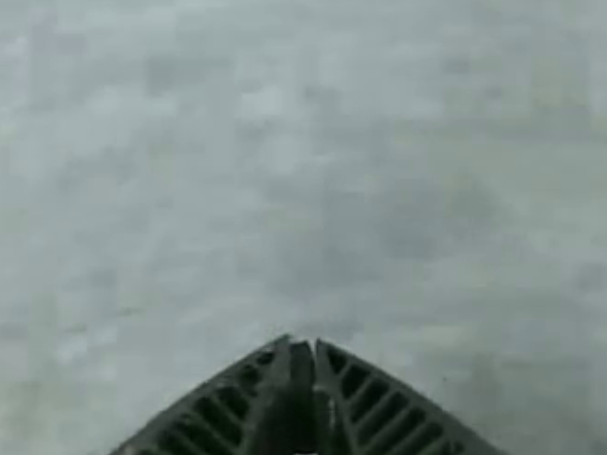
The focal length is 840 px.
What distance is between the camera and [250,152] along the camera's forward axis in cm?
17.9

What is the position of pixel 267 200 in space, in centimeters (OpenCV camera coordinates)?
(-0.7, -0.6, 17.7)

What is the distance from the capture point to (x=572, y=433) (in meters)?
0.166

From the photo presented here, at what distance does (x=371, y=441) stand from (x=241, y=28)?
0.357ft

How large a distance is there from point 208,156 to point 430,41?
56 millimetres

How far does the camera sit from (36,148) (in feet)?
0.582

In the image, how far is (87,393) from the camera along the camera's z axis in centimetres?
16.5

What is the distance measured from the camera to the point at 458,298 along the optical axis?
0.172m

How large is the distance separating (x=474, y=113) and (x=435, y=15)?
0.081 ft

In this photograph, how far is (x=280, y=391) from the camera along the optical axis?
0.389 feet

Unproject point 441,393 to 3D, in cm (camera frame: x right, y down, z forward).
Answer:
(2.8, 3.4, 16.7)

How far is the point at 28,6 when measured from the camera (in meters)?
0.186

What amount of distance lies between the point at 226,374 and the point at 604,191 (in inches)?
3.97

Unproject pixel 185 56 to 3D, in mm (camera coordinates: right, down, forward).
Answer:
(-25, -37, 185)

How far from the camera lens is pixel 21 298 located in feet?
0.555

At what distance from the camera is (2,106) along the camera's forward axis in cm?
17.9

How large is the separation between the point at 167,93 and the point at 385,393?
0.092m
